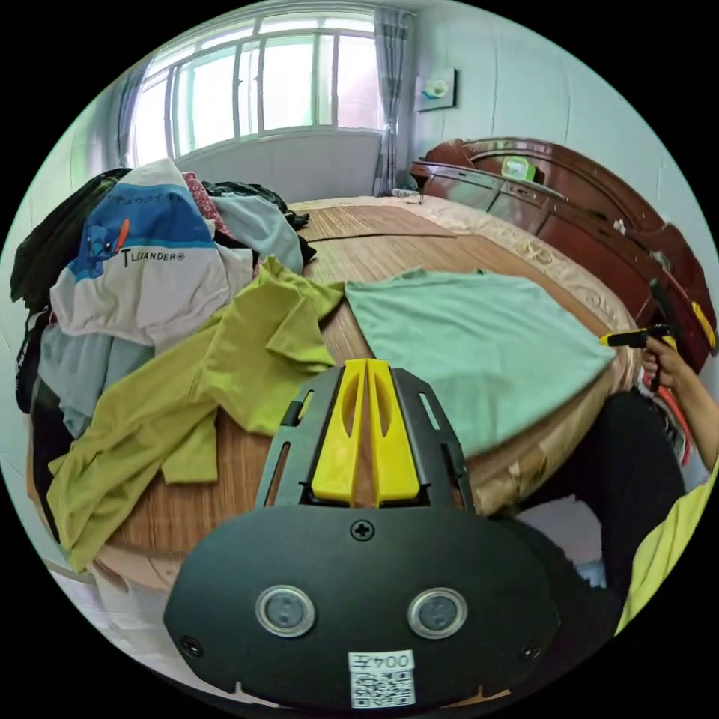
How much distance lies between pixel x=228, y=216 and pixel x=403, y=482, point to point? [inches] Close to 27.9 in.
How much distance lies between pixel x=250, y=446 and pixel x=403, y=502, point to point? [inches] Close to 10.5 in.
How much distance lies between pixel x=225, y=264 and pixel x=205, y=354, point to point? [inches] Close to 8.4 in.
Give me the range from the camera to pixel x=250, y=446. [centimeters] I'd estimate 25.5 cm.
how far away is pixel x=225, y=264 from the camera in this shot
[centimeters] Approximately 36.2 cm.
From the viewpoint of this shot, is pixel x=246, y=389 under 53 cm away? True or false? true
